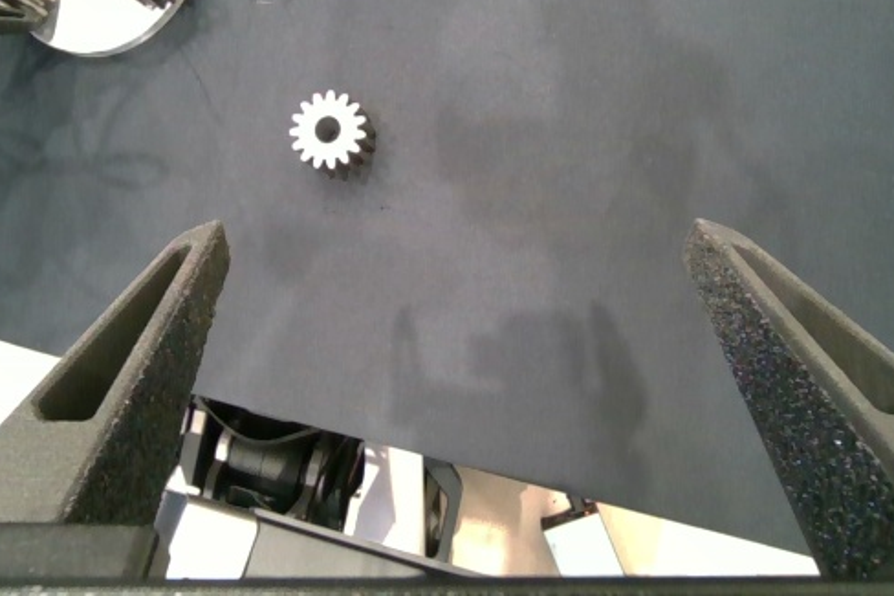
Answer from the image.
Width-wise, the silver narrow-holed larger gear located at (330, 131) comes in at 0.041 m.
